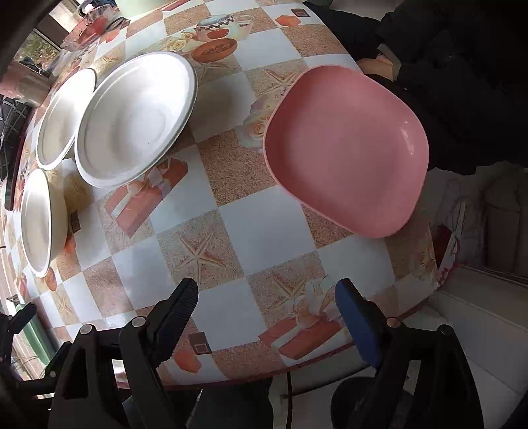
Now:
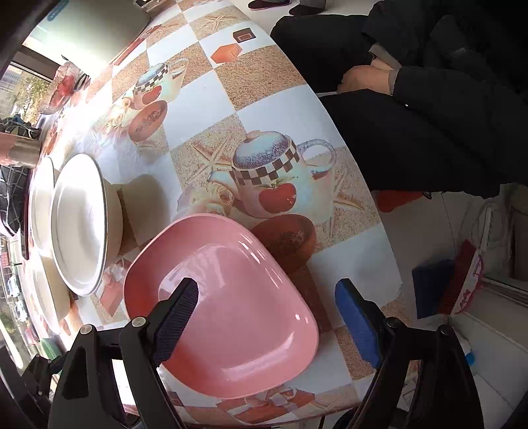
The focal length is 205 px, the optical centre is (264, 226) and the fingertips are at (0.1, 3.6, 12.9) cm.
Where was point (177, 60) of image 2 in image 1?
[242, 15]
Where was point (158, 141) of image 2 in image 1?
[230, 64]
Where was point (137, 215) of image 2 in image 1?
[200, 115]
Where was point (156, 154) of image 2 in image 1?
[228, 72]
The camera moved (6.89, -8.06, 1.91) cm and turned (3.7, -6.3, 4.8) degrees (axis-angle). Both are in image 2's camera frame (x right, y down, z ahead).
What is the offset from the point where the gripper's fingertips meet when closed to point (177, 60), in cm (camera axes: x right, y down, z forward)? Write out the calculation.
In image 1: (242, 15)
Lens distortion: too large to triangulate
Depth by eye ≈ 16.7 cm
Right of the camera ≈ -10.4 cm
Down from the camera ≈ -19.8 cm
Offset = (right, down, depth) - fingertips = (-10.4, -19.8, 16.7) - (0.1, 3.6, 12.9) = (-10.5, -23.4, 3.8) cm
Would closing now pinch that exact spot? no
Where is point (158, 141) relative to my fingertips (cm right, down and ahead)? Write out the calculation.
In image 1: (230, 64)
Lens distortion: noticeable, but triangulation still works here
Corrected for the turn = (230, 64) rotated by (-3.7, 6.3, -4.8) degrees = (242, 89)
Shift in x = 242 - 158 = 84 px
Pixels from centre = 242 - 264 = -22 px
Depth = (focal length · move right - pixels from centre · move ahead) / shift = (205 · 6.89 - (-22) · 1.91) / 84 = (1412.45 - (-42.02)) / 84 = 1454.47 / 84 = 17.3 cm
Right of the camera ≈ -10.7 cm
Down from the camera ≈ -8.6 cm
Offset = (right, down, depth) - fingertips = (-10.7, -8.6, 17.3) - (0.1, 3.6, 12.9) = (-10.8, -12.2, 4.4) cm
Would closing now pinch that exact spot? no
